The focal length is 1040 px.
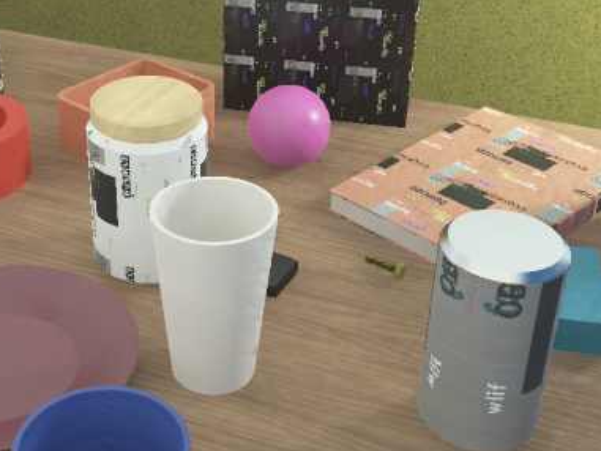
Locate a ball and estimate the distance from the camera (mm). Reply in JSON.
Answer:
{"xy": [289, 126], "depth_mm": 802}

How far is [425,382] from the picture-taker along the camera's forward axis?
59.1 centimetres

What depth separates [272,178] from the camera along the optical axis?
830 mm

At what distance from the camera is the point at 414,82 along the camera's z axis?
135.3cm

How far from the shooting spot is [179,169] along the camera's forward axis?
0.655 metres

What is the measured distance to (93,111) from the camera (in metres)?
0.647

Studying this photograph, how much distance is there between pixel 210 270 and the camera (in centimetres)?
55.6

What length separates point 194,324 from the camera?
58.2 centimetres

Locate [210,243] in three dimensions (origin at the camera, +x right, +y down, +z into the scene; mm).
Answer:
(-47, 10, 546)

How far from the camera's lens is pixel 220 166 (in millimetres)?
843
